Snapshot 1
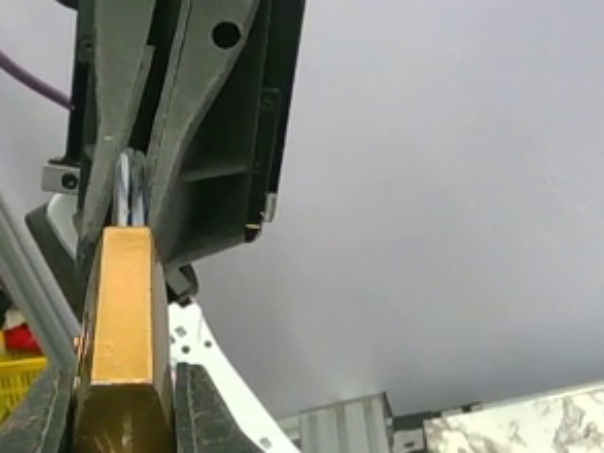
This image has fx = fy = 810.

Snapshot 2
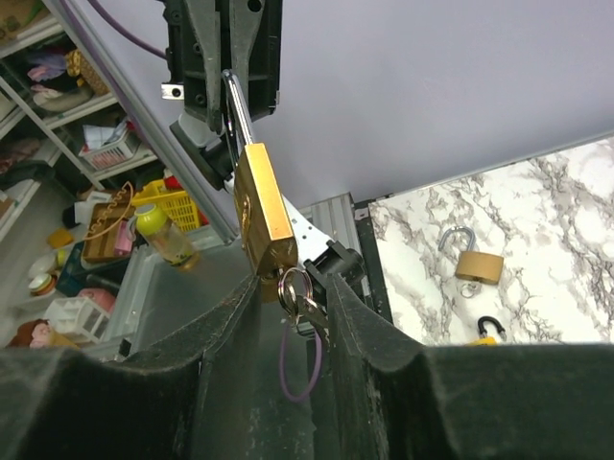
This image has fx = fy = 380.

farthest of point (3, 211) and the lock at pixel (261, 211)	point (3, 211)
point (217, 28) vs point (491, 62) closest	point (217, 28)
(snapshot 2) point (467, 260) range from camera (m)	0.631
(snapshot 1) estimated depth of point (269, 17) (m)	0.246
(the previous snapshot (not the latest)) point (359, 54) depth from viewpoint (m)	0.711
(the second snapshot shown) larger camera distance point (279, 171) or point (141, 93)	point (279, 171)
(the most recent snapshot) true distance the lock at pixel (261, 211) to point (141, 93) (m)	0.630
